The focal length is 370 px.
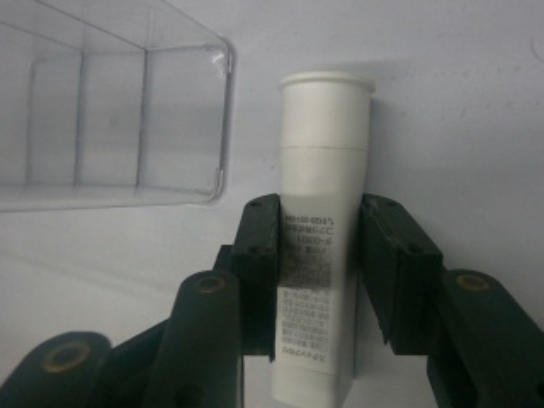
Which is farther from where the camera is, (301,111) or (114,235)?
(114,235)

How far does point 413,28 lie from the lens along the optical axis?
9.8 centimetres

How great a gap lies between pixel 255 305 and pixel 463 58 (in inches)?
3.16

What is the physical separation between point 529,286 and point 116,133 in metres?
0.157

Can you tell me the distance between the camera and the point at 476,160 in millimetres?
92

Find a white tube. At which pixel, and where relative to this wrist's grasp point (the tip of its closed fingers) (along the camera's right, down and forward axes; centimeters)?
(322, 211), offset (-0.2, -0.5, -2.7)

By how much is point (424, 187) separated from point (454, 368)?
2.01 inches

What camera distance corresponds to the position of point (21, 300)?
0.665 feet

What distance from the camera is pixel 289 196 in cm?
8.7

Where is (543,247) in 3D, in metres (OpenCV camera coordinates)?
(0.065, 0.010, 0.086)

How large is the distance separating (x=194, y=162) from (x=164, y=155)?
0.016 meters

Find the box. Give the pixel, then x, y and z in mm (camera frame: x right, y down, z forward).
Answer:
[82,109], at (-86, -43, 172)

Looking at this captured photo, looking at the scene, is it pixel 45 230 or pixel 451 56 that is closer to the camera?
pixel 451 56

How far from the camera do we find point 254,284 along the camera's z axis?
72mm

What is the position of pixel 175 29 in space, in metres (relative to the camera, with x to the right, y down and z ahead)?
(-0.036, -0.066, 0.141)

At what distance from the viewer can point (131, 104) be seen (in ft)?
0.509

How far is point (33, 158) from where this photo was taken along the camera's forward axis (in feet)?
0.632

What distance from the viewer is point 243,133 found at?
12.8 centimetres

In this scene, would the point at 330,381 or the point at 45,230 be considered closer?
the point at 330,381
